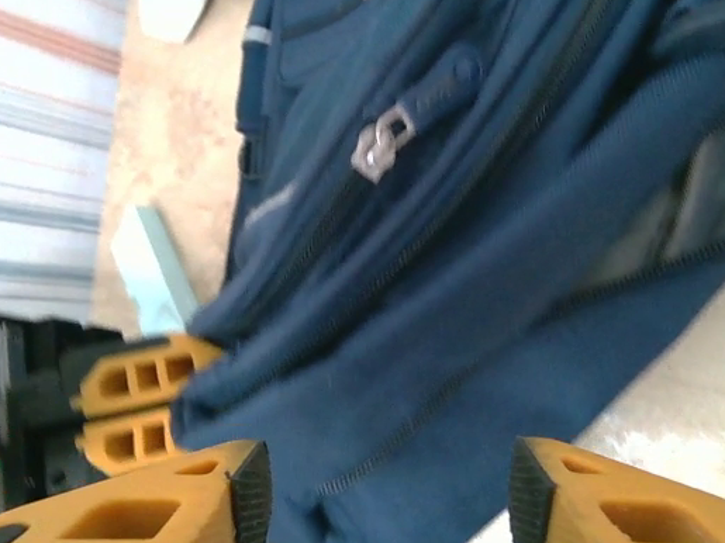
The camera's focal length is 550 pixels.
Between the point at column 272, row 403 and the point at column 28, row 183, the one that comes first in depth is the point at column 272, row 403.
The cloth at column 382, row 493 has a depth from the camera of 17.4 cm.
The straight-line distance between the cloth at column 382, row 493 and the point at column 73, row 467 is 11.0 cm.
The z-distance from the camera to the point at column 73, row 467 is 19.7 cm.
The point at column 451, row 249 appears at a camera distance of 15.2 cm.
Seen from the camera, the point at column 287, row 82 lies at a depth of 36.5 cm.
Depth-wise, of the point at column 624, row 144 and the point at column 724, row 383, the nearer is the point at column 624, row 144.
